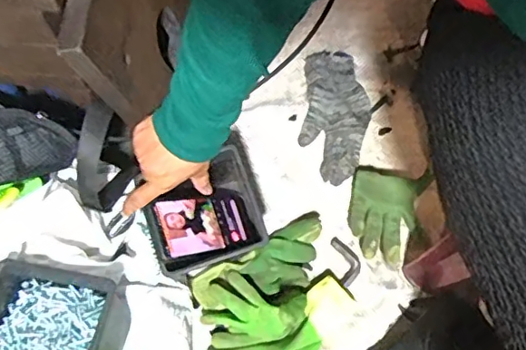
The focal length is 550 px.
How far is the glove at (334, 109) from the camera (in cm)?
78.4
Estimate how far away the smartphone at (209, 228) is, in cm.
67.8
